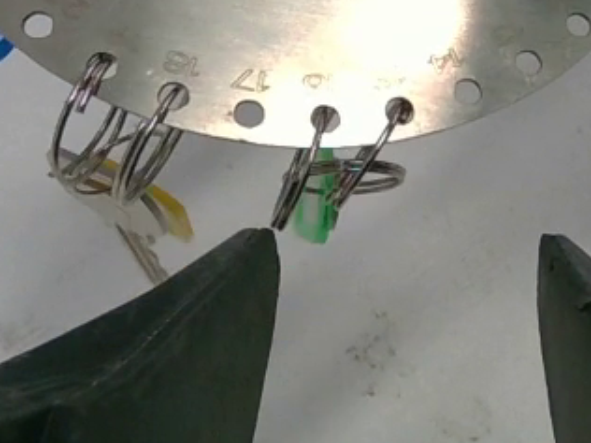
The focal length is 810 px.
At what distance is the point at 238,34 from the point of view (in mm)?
129

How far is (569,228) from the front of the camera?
38.7cm

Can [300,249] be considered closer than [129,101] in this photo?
No

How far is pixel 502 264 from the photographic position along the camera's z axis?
373 millimetres

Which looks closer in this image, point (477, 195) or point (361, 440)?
point (361, 440)

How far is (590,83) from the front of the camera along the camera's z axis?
432mm

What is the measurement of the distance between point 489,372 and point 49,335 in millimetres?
178

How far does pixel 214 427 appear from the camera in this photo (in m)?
0.112

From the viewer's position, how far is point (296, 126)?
0.418 feet

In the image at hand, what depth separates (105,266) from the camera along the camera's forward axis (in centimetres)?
34.4

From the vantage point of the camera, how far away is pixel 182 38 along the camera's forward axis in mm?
129

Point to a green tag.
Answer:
(315, 217)

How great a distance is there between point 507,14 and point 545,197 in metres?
0.281

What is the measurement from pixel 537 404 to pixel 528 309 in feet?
0.142

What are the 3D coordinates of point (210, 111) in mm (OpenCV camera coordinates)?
(-13, -17, 128)

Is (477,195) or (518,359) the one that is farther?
(477,195)

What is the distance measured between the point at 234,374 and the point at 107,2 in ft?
0.197

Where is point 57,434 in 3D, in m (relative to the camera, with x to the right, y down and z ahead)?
(-0.018, 0.017, 0.069)

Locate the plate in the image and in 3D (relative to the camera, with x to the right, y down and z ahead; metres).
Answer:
(208, 15), at (-0.013, -0.032, 0.129)
